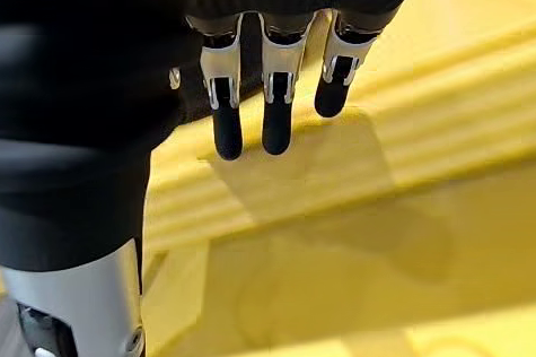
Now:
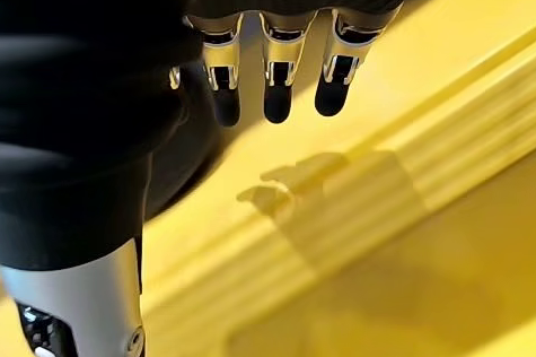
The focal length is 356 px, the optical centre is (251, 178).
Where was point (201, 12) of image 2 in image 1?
on the gripper
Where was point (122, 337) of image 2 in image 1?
on the gripper
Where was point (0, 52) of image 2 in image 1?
on the gripper
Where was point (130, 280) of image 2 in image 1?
on the gripper
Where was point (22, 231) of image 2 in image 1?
on the gripper
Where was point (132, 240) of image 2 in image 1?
on the gripper
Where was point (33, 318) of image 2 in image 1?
on the gripper
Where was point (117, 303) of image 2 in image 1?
on the gripper
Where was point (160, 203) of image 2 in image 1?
hidden
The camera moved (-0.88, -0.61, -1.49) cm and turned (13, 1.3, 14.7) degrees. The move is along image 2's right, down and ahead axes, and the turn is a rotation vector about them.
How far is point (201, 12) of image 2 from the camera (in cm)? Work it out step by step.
In image 1: it moves with the camera, so can't triangulate
Estimated depth ≈ 8.6 cm
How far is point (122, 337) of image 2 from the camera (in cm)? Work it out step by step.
In image 1: it moves with the camera, so can't triangulate
Estimated depth ≈ 8.3 cm
